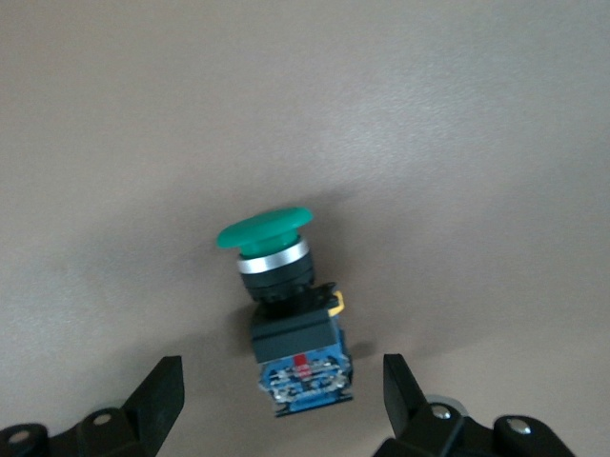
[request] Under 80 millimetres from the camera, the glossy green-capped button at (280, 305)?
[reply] no
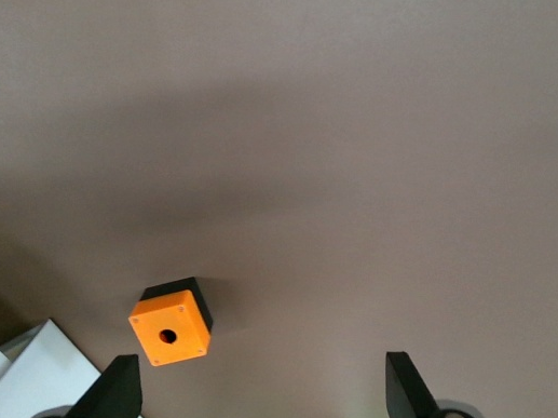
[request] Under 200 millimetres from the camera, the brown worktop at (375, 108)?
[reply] no
